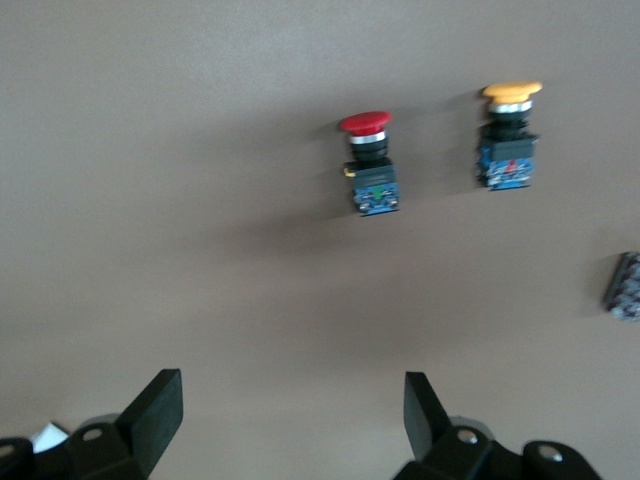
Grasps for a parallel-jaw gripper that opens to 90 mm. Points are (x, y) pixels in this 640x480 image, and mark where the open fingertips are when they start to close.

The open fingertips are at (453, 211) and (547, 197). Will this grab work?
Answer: No

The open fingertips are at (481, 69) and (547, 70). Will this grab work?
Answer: No

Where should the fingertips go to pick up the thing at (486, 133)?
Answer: [[466, 139], [538, 133]]

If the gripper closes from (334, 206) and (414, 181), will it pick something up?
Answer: Yes

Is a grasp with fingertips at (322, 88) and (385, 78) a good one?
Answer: No

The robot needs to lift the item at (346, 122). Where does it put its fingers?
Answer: [[332, 169], [401, 156]]

